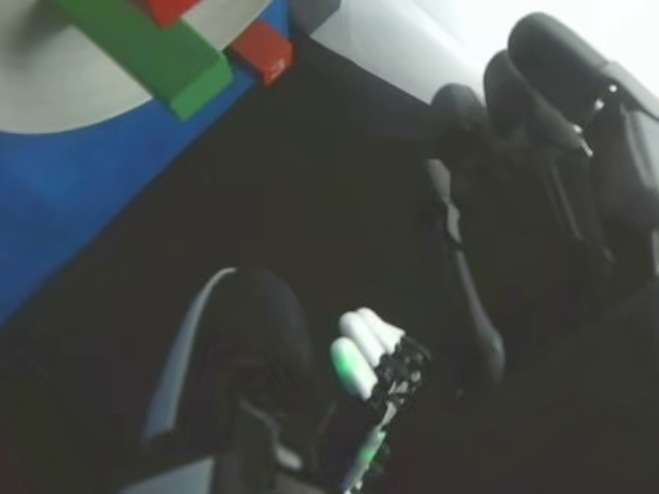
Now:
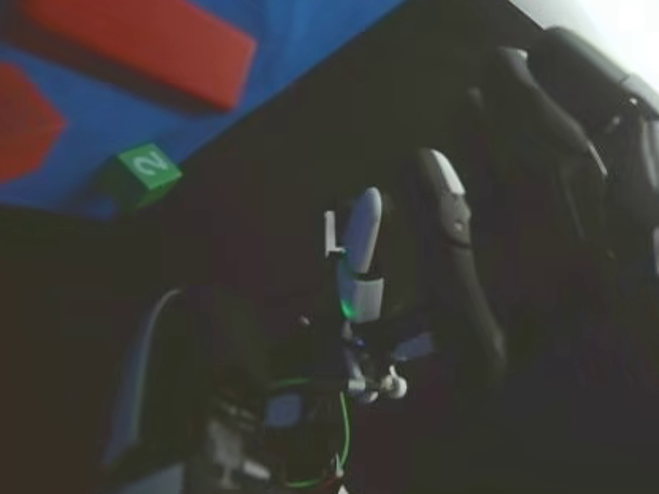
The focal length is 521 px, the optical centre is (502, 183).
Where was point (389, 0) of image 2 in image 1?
[211, 108]
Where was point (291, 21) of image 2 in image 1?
[28, 187]
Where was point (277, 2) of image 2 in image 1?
out of view
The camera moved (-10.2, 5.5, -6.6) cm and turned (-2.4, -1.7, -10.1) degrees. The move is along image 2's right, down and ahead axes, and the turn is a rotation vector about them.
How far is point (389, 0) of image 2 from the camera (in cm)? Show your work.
Same point in image 1: (211, 108)
Lens distortion: small
Without the rotation = (211, 108) rotated by (2.4, 1.7, 10.1) degrees = (248, 39)
Disparity in x = 248 - 389 = -141 px
Pixels from centre = 248 - 502 = -254 px
Depth = (focal length * move right - pixels from centre * move ahead) / disparity = (521 * (-10.2) - (-254) * (-6.6)) / (-141) = (-5314.2 - 1676.4) / (-141) = -6990.6 / (-141) = 49.6 cm
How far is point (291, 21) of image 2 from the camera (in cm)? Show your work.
Same point in image 1: (28, 187)
Lens distortion: small
Without the rotation = (28, 187) rotated by (2.4, 1.7, 10.1) degrees = (62, 85)
Disparity in x = 62 - 291 = -229 px
Pixels from centre = 62 - 502 = -440 px
Depth = (focal length * move right - pixels from centre * move ahead) / disparity = (521 * (-10.2) - (-440) * (-6.6)) / (-229) = (-5314.2 - 2904) / (-229) = -8218.2 / (-229) = 35.9 cm
